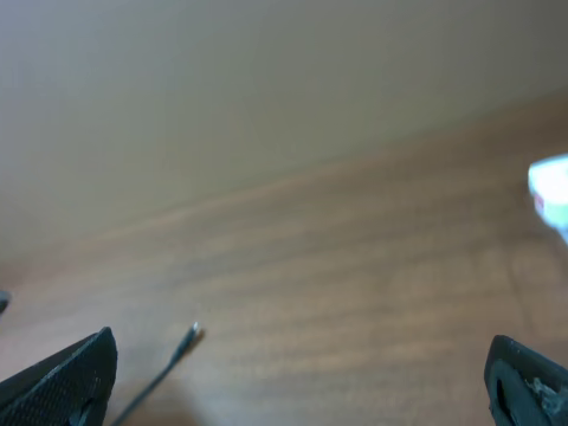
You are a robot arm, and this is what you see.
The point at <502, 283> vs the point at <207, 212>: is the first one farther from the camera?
No
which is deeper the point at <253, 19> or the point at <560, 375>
The point at <253, 19>
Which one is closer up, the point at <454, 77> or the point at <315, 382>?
The point at <315, 382>
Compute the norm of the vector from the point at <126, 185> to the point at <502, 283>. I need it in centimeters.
62.4 cm
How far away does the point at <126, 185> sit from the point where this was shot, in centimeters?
70.5 cm
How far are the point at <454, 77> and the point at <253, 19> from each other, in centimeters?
28.6 cm
